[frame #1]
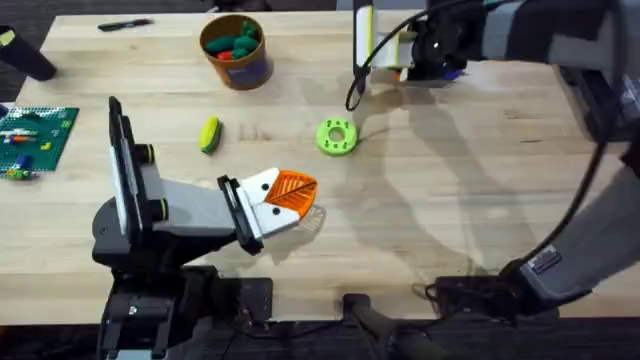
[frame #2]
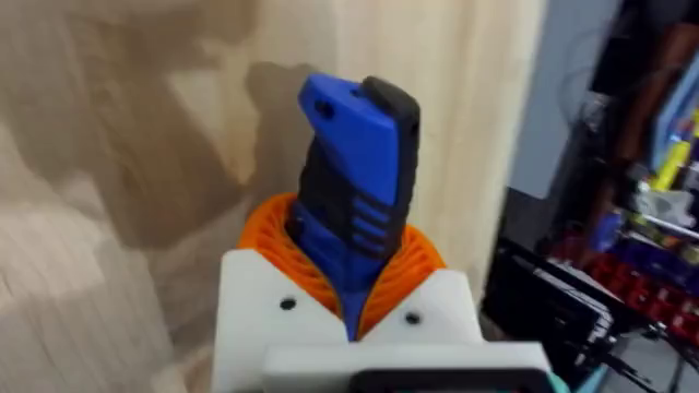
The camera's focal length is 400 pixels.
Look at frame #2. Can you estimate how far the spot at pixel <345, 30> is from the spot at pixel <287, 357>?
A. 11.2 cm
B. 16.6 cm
B
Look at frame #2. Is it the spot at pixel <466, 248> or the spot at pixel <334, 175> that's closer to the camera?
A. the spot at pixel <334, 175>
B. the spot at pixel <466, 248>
A
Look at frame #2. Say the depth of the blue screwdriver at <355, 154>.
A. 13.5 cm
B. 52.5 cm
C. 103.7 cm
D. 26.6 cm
A
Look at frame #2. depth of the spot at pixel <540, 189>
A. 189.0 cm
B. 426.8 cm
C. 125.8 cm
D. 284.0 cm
C
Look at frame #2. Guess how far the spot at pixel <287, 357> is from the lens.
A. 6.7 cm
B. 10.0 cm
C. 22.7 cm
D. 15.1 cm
B
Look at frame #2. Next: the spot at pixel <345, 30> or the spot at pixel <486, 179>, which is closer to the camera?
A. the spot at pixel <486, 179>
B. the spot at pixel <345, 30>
B
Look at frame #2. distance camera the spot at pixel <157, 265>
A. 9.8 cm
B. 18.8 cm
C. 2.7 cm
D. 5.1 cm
B
